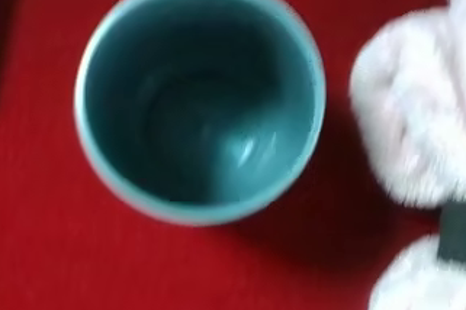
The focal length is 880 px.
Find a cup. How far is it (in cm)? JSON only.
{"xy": [202, 86], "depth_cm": 36.2}
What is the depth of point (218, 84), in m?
0.362
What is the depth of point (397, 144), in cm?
31.9
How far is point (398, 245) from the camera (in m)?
0.364
